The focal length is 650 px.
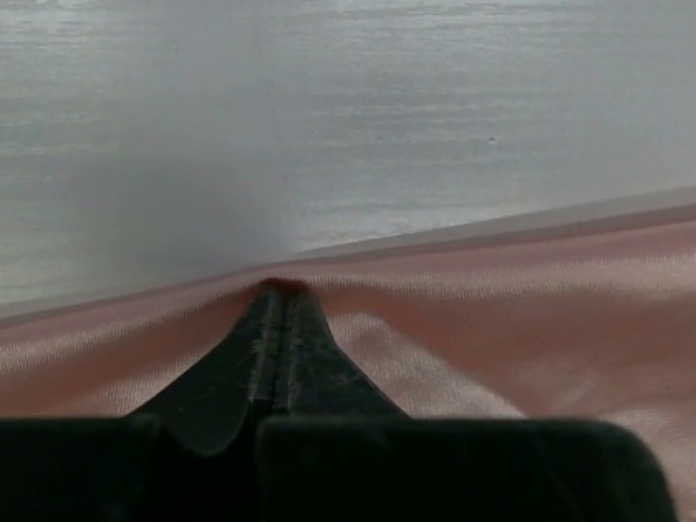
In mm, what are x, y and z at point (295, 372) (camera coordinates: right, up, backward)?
(-8, -16, -93)

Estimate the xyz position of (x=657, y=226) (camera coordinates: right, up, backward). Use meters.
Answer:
(0.076, 0.009, -0.163)

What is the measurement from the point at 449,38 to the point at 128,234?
0.08 metres

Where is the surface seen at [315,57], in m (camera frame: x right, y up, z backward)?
(-0.007, 0.041, -0.130)

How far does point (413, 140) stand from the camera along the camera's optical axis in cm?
14.2

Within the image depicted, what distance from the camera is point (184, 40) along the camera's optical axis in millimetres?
123

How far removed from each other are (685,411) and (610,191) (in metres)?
0.07

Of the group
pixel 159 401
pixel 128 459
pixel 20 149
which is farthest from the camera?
pixel 20 149

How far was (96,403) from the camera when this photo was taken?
0.15m

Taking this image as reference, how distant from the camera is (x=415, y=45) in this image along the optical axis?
133mm

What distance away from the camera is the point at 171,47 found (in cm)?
12.3

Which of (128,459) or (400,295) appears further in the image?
(400,295)

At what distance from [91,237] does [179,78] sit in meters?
0.04

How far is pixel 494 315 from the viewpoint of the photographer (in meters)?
0.16

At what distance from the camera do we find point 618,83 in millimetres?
147

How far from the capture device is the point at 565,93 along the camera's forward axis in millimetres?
145

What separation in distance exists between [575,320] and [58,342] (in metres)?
0.12

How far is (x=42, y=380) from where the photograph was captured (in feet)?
0.46

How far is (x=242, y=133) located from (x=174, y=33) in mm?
24

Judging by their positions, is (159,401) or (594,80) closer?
(159,401)

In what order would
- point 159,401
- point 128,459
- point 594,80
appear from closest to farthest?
point 128,459
point 159,401
point 594,80

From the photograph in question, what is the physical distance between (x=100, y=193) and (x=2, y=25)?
3.6cm

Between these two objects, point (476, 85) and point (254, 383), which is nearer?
point (254, 383)
